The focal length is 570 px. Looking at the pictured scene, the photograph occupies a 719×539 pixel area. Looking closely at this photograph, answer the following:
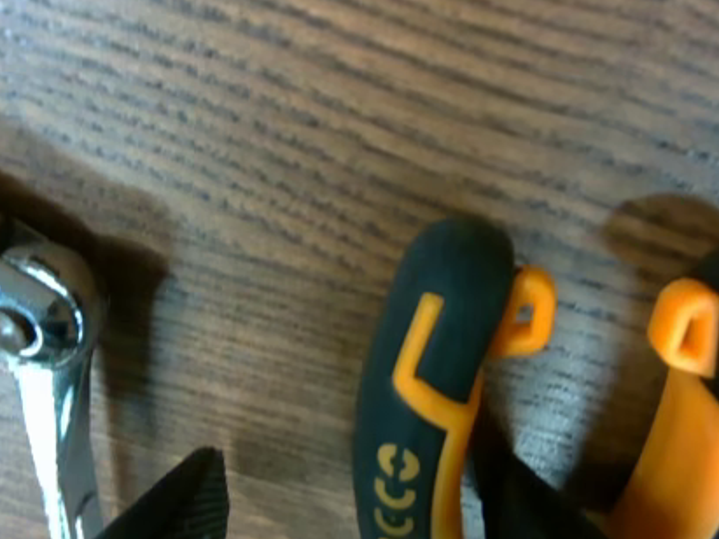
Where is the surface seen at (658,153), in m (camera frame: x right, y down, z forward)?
(0.039, -0.015, 0.073)

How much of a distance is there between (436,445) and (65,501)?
6.3 cm

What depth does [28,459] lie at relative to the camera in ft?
0.34

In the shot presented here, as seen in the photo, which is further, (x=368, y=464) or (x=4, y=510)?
(x=4, y=510)

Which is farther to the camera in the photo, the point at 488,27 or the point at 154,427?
the point at 154,427

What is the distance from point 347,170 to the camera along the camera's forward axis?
0.08 m

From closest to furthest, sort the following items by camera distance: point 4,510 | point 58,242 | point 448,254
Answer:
point 448,254, point 58,242, point 4,510

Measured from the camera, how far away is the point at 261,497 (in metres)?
0.10

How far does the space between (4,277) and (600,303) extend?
81 mm

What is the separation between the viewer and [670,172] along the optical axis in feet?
0.24

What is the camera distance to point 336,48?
7.1 centimetres

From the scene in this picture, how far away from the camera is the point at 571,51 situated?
6.9 cm

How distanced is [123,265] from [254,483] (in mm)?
45

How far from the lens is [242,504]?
10.4 centimetres

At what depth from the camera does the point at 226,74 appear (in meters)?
0.07

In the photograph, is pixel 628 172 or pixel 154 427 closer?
pixel 628 172

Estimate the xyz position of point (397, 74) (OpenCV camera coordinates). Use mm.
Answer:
(5, -25, 71)

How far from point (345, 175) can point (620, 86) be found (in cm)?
3.6

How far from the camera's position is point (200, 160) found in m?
0.08

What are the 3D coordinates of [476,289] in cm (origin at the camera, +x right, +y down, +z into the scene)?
(1.3, 0.2, 6.2)

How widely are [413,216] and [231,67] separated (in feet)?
0.10

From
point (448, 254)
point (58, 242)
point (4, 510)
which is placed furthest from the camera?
point (4, 510)

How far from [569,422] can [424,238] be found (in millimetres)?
45
